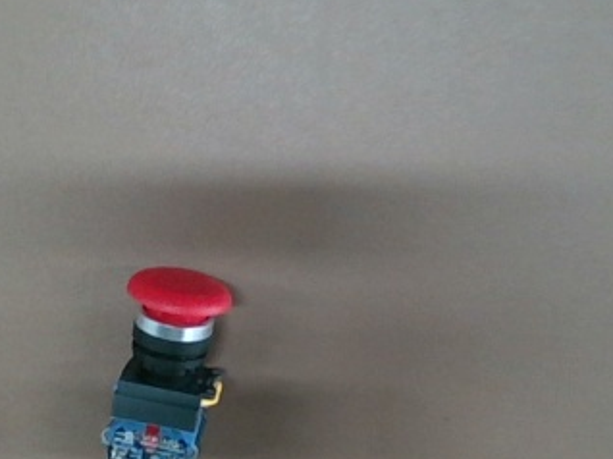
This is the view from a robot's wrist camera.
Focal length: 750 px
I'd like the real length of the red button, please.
about 0.039 m
